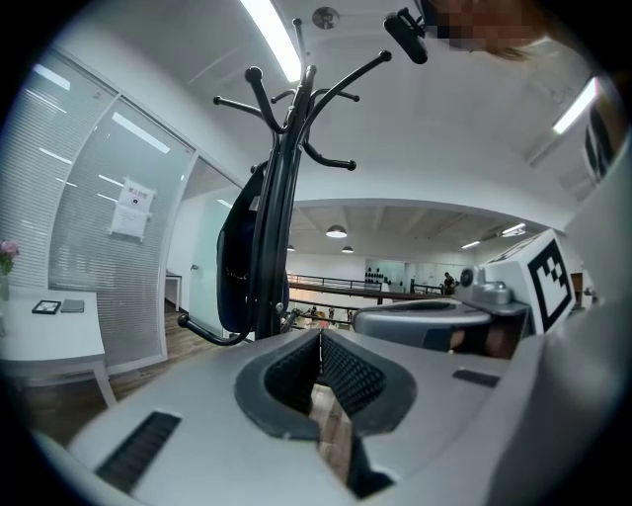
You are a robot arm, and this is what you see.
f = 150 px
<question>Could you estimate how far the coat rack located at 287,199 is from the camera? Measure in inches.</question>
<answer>Maybe 8.3 in.</answer>
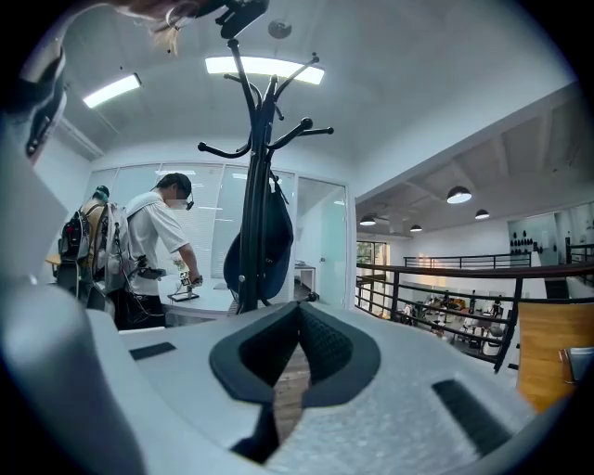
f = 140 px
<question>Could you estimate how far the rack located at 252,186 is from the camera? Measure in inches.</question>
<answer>Maybe 10.4 in.</answer>
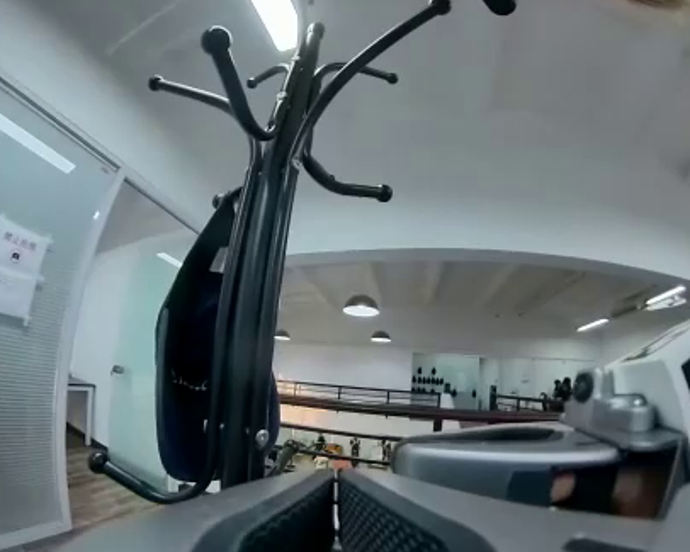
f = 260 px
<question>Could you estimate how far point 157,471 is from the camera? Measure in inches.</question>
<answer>Maybe 56.7 in.</answer>
